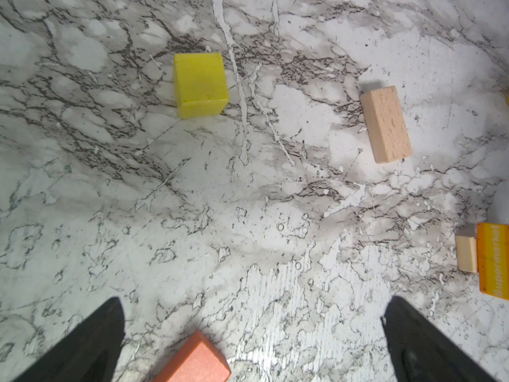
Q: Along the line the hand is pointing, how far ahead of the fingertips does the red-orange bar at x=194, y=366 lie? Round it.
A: Approximately 3 cm.
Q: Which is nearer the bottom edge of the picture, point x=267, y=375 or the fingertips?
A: Point x=267, y=375.
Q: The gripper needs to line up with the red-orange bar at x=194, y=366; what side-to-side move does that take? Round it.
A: 3 cm to the left.
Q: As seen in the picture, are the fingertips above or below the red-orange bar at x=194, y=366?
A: Above.
